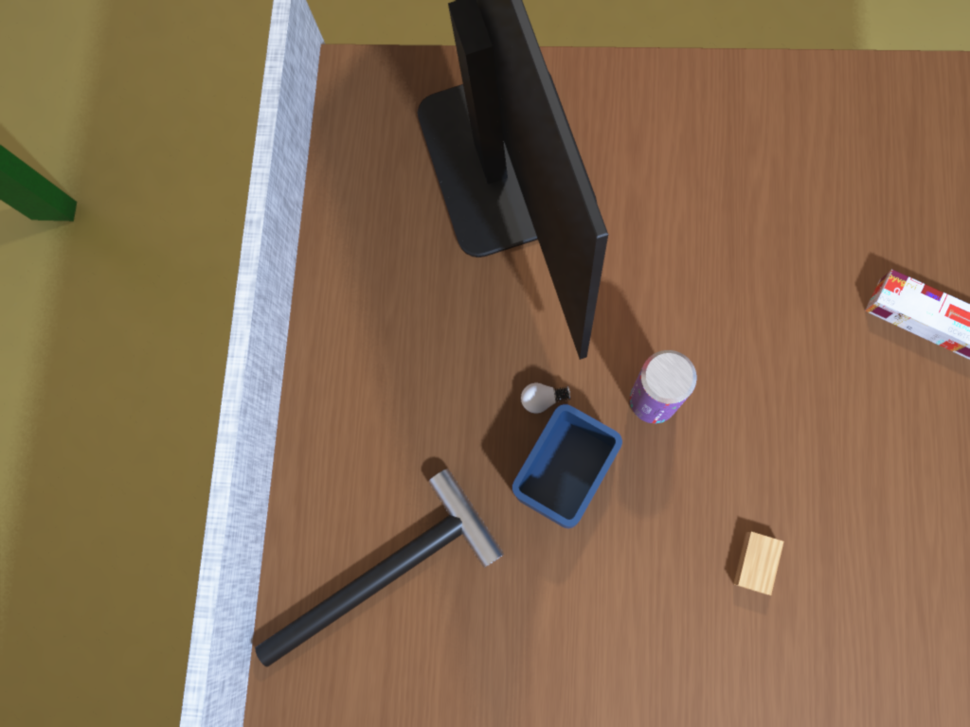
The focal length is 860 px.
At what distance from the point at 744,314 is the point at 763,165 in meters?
0.185

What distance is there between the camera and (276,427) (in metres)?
0.980

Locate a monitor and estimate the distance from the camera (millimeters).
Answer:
(534, 149), 706 millimeters

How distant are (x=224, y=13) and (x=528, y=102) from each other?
177.6 cm

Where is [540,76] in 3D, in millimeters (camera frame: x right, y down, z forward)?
(37, -192, 573)

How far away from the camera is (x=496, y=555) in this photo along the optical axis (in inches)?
35.79

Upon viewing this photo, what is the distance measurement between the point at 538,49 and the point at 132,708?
1721mm

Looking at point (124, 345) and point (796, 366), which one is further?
point (124, 345)

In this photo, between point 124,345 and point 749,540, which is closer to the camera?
point 749,540

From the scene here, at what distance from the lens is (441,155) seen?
3.384 ft

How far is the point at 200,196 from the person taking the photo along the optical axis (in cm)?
204.5

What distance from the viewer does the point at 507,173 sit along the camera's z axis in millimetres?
1007

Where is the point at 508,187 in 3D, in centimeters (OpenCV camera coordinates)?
(2.7, -20.8, 101.6)

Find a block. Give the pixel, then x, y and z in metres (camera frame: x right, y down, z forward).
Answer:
(758, 562), at (0.282, 0.206, 0.887)

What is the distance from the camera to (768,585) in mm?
882

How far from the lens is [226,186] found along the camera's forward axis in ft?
6.711

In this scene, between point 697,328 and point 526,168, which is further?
point 697,328

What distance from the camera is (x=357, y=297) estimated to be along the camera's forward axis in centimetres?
101.0

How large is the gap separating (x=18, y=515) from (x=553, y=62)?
5.166ft
